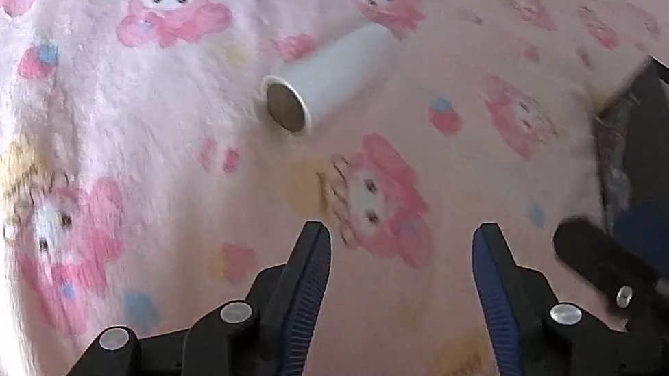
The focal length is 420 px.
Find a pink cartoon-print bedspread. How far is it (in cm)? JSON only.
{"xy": [127, 9], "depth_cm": 24.6}
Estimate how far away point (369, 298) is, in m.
0.226
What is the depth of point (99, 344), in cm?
6.0
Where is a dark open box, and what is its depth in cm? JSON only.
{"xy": [668, 153], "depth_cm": 31.1}
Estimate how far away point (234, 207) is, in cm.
21.6
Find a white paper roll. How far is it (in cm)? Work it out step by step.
Position in the image: (329, 77)
Edges: (314, 50), (349, 103)
Size in the image = √((349 - 314)² + (103 - 50)²) = 64 px
Physical size ≈ 4.2 cm
Depth = focal length · physical size / size in the image = 420 · 4.2 / 64 = 27.6 cm
